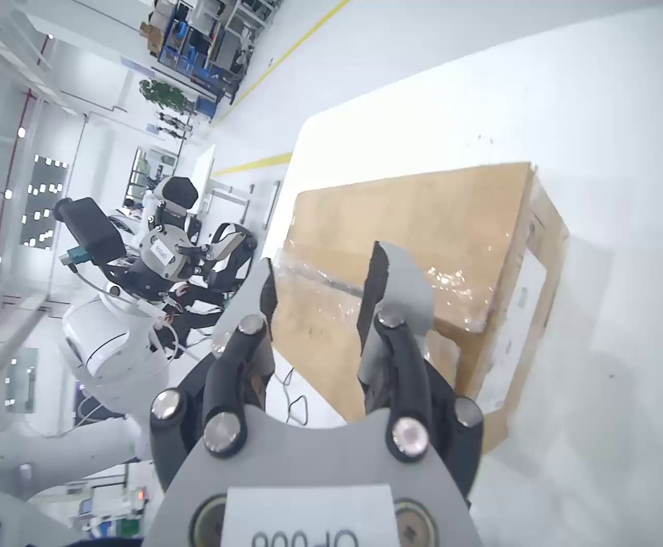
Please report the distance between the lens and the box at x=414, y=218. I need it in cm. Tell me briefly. Maybe 22.0 centimetres.
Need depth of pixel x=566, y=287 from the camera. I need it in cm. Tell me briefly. Somewhere near 23.8 centimetres.
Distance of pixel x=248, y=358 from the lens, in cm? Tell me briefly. About 7.5 centimetres.
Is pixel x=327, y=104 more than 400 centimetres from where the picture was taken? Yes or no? no
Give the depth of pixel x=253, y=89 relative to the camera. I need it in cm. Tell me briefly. 378.8 centimetres from the camera.
